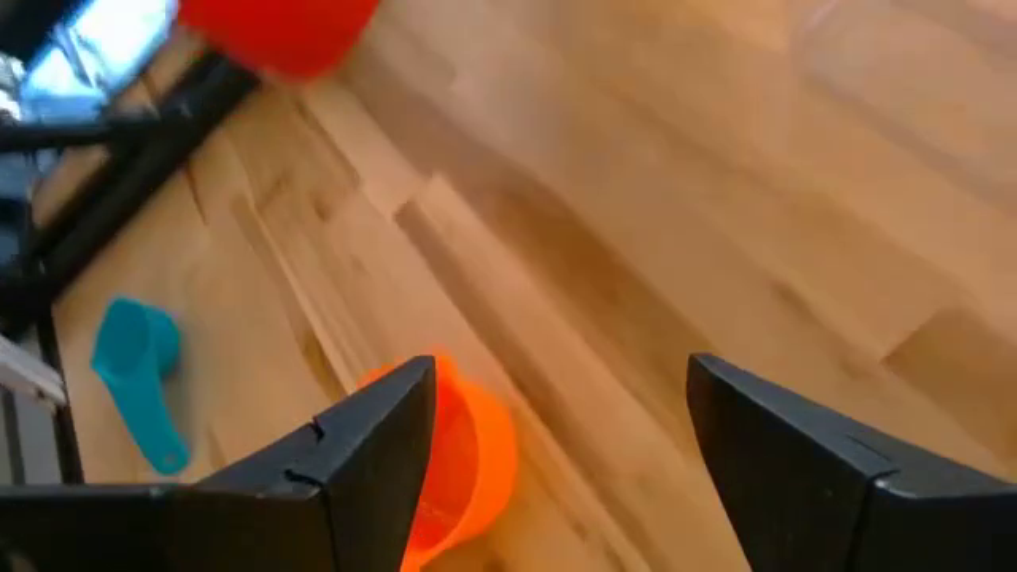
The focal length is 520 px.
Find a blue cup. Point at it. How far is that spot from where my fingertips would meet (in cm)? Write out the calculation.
Where the fingertips would meet: at (568, 375), depth ≈ 10.9 cm
Blue cup: at (135, 356), depth ≈ 37.1 cm
Forward = object depth - fingertip depth = 37.1 - 10.9 = 26.2 cm
Right of the fingertips ≈ -29.0 cm
Down from the fingertips ≈ 3.2 cm
Total distance = √(forward² + right² + down²) = √(26.2² + (-29.0)² + 3.2²) = 39.2 cm
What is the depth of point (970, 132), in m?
0.224
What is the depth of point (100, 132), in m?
0.417
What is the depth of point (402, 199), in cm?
34.5
